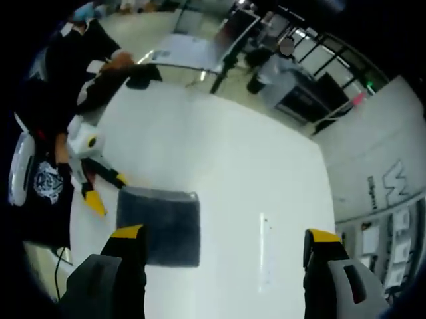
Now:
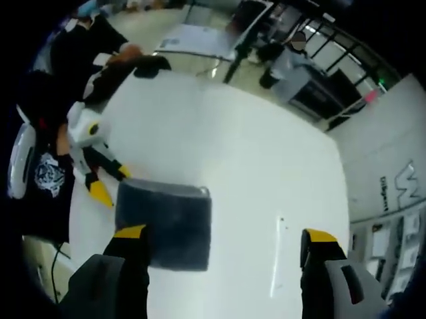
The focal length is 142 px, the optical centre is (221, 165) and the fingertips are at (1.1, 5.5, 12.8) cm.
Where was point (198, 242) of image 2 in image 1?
[189, 241]
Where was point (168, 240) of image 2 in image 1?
[162, 240]
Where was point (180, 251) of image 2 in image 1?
[173, 249]
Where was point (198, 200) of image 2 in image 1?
[188, 204]
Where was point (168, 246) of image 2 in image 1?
[162, 246]
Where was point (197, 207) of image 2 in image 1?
[187, 210]
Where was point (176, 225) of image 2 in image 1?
[169, 227]
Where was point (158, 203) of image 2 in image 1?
[153, 208]
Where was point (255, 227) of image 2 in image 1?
[240, 227]
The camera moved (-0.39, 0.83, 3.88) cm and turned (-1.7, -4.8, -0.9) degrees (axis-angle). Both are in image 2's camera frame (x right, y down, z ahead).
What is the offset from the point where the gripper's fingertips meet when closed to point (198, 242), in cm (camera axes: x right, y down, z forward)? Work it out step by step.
Match in image 1: (189, 241)
Lens distortion: too large to triangulate
Depth by eye ≈ 22.8 cm
Right of the camera ≈ -4.2 cm
Down from the camera ≈ 14.2 cm
Offset = (right, down, depth) - fingertips = (-4.2, 14.2, 22.8) - (1.1, 5.5, 12.8) = (-5.3, 8.7, 10.0) cm
Between the fingers? no
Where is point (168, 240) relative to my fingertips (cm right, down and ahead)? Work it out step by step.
Match in image 1: (162, 240)
Lens distortion: too large to triangulate
Depth by eye ≈ 21.6 cm
Right of the camera ≈ -9.7 cm
Down from the camera ≈ 13.5 cm
Offset = (right, down, depth) - fingertips = (-9.7, 13.5, 21.6) - (1.1, 5.5, 12.8) = (-10.8, 8.0, 8.8) cm
Between the fingers? no
